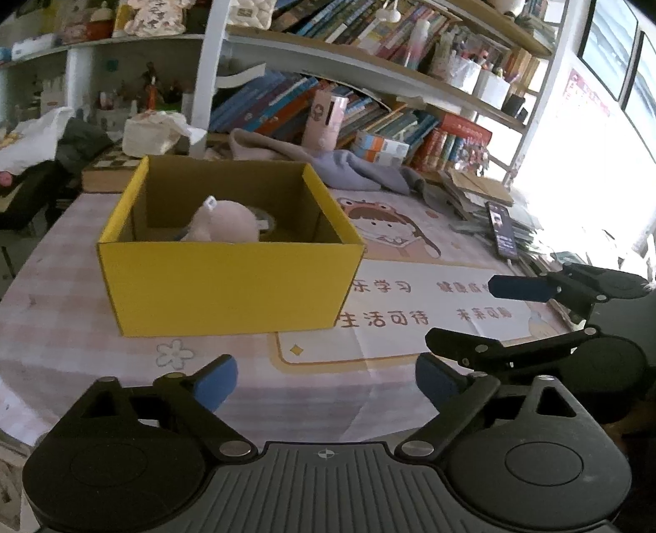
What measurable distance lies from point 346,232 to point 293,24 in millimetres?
641

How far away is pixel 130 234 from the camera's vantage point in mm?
295

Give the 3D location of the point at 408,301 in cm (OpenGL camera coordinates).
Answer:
(11.7, -5.0, -43.8)

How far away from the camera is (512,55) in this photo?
0.693 metres

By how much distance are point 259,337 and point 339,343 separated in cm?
9.0

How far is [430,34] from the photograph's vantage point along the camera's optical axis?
0.644m

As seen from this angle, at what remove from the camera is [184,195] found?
404 mm

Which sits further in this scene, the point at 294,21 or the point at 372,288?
the point at 294,21

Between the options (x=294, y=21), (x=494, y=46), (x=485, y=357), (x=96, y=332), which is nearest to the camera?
(x=485, y=357)

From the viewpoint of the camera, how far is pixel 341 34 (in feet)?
2.085

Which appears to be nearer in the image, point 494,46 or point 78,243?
point 78,243

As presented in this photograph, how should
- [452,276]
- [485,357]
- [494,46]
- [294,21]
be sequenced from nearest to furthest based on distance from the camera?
[485,357] < [452,276] < [294,21] < [494,46]

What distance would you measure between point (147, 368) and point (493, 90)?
99.2 cm

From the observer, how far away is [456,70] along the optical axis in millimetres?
653

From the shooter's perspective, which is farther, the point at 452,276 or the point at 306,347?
the point at 452,276

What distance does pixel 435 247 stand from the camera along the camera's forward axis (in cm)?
60.3

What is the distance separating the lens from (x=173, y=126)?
47.8cm

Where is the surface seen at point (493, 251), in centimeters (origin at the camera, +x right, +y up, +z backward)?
(40.2, 4.0, -68.0)

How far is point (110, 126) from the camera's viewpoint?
665 mm

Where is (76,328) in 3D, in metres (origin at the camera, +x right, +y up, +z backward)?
(-0.274, -0.063, -0.250)

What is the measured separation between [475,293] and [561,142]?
1.317 m

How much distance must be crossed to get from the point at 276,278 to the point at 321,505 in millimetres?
243

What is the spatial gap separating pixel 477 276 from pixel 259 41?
76.7cm
